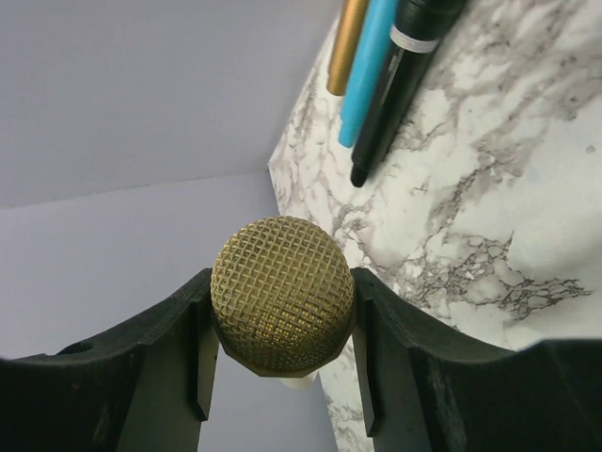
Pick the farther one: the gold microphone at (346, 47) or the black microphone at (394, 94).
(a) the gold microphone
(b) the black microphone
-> a
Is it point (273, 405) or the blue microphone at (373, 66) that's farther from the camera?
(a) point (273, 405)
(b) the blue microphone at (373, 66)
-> a
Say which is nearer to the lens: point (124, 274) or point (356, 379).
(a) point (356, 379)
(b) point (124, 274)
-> a
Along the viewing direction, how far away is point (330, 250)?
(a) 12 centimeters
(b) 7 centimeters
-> a
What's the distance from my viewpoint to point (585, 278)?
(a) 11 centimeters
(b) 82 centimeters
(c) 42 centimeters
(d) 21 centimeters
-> d
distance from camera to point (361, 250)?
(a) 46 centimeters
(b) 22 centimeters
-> a
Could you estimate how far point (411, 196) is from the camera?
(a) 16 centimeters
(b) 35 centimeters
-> b
